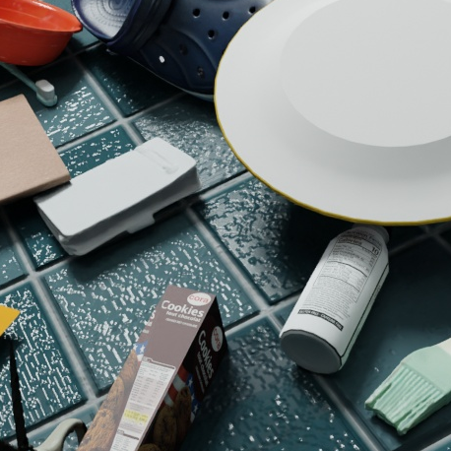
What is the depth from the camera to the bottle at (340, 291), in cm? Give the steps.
Edges: (372, 226), (302, 368)
Physical size across the line of sight ≈ 9.8 cm
Size in the image = √((372 − 302)² + (368 − 226)²) = 158 px
Focal length ≈ 900 px
Distance from the camera = focal length × physical size / size in the image = 900 × 9.8 / 158 = 55.8 cm
